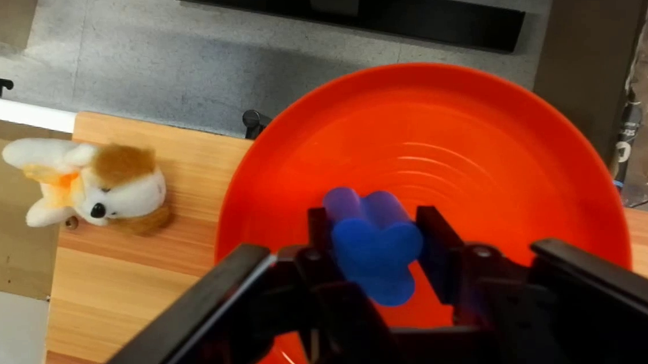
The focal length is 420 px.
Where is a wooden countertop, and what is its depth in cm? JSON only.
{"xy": [123, 292], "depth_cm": 22.3}
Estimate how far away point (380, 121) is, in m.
0.201
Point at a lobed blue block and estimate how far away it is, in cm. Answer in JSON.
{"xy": [377, 251], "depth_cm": 15.4}
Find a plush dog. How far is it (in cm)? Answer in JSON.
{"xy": [88, 182], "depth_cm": 18.9}
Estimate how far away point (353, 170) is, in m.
0.203
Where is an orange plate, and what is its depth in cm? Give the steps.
Pixel: (506, 165)
Edge pixels: (242, 160), (605, 167)
Size in pixels = √((605 − 242)² + (167 − 160)²) = 363 px
True size ≈ 15.3 cm
Depth = focal length × true size ÷ size in pixels = 420 × 15.3 ÷ 363 = 17.7 cm
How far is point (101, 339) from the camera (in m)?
0.225
